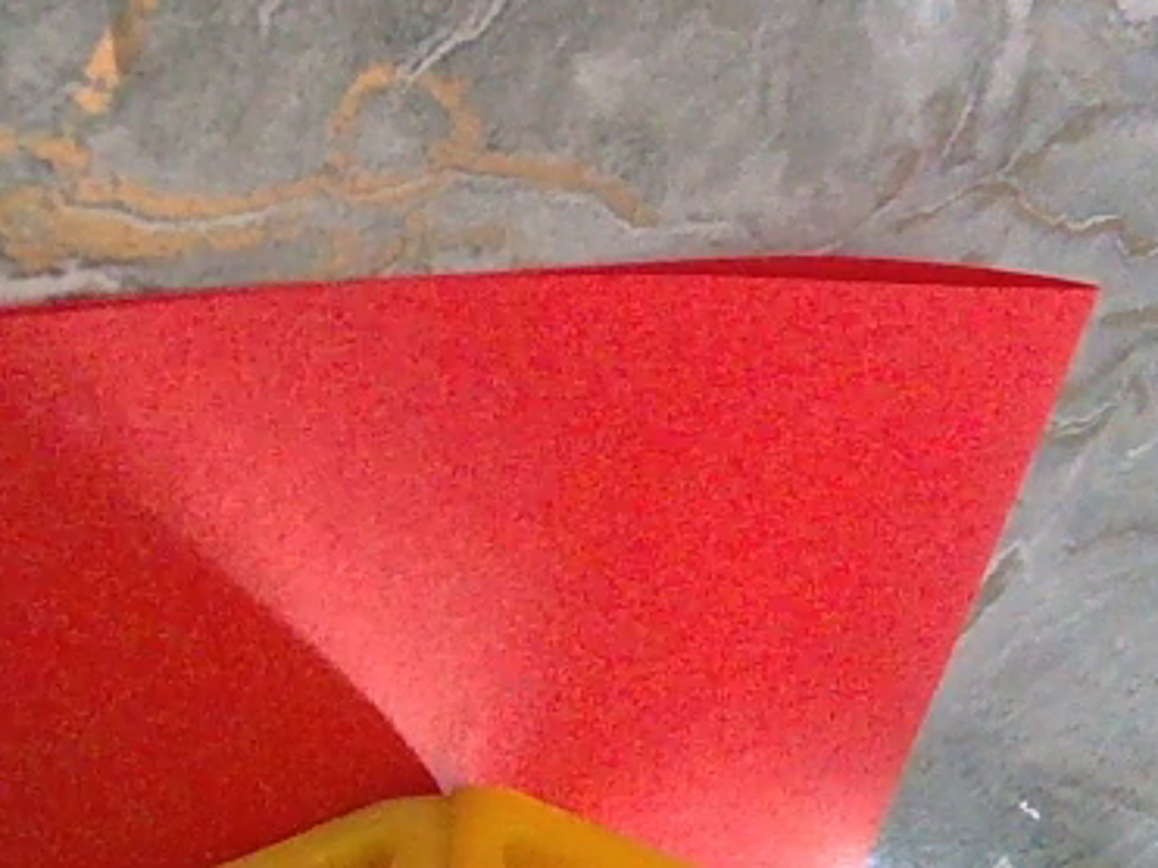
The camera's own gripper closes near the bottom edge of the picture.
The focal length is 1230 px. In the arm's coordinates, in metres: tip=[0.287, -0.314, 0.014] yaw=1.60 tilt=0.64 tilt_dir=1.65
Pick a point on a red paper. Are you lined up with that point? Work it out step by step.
Red paper: pixel (207, 572)
Spot straight below the gripper: (431, 855)
Offset right in the image: about -0.018 m
Offset up in the image: about 0.034 m
Image right, in the arm's axes = (cos(yaw), sin(yaw)) = (cos(1.60), sin(1.60)) = (-0.029, 1.000)
Image up, in the arm's axes = (-sin(yaw), cos(yaw)) = (-1.000, -0.029)
Move = offset right * image right + offset up * image up = -0.018 * (-0.029, 1.000) + 0.034 * (-1.000, -0.029) = (-0.033, -0.019) m
New position = tip + move = (0.287, -0.314) + (-0.033, -0.019) = (0.254, -0.333) m
Length of the move = sqrt((-0.033)^2 + (-0.019)^2) = 0.038 m
Lined up (within 0.02 m)? 0.038 >= 0.02, so no
